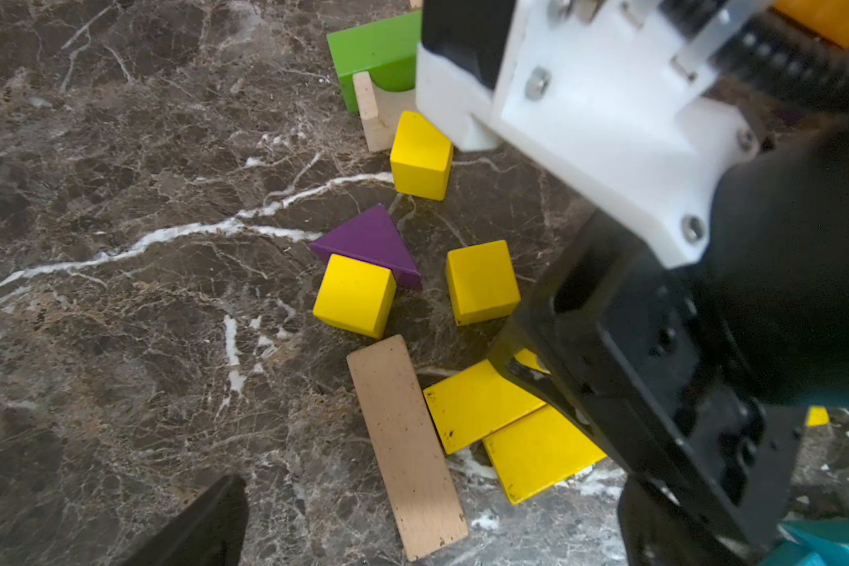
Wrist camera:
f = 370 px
Prompt: how much do we translate the arm in the plane normal to the approach direction to target the plain wooden plank near (426, 504)
A rough figure will do. Reply in plain English.
Response: Just 0 inches left and 3 inches down.

Prompt: Guess how far the plain wooden plank near (426, 504) is from the lens. A rough figure will do. Reply in plain English.
Response: About 7 inches.

